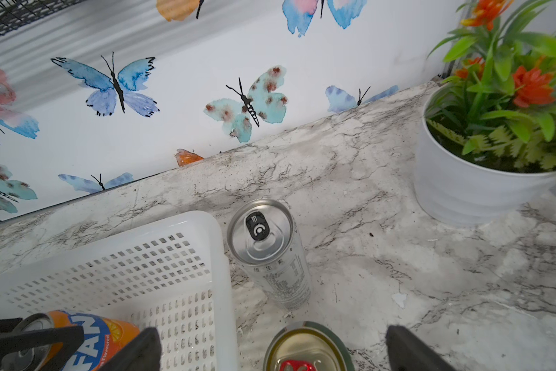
> need to line the fingers up with the basket at (150, 276), which way, left or right?
left
> Is the gap between the fingertips and the silver can at (262, 233) smaller than 4 cm? (Y/N)
N
> The basket at (150, 276): how far in front of the fingers, along the direction the hand points (cm)? Number only.
17.0
